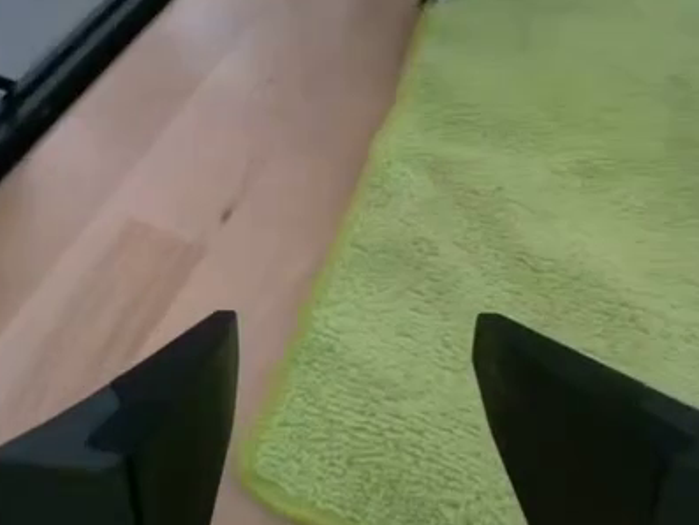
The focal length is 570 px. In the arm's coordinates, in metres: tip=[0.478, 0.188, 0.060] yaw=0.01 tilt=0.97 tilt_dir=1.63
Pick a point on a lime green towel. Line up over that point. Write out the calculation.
Lime green towel: pixel (618, 191)
Where the gripper would land: (365, 444)
Gap right in the picture ~ 0.092 m
Gap up in the picture ~ 0.084 m
Picture right, in the arm's axes = (cos(yaw), sin(yaw)) = (cos(0.01), sin(0.01)) = (1.000, 0.010)
Picture up, in the arm's axes = (-sin(yaw), cos(yaw)) = (-0.010, 1.000)
Move = gap right * picture right + gap up * picture up = 0.092 * (1.000, 0.010) + 0.084 * (-0.010, 1.000) = (0.091, 0.085) m
New position = tip + move = (0.478, 0.188) + (0.091, 0.085) = (0.569, 0.273) m
Length of the move = sqrt(0.091**2 + 0.085**2) = 0.125 m
Lined up to begin with (within 0.02 m)? 0.125 >= 0.02, so no
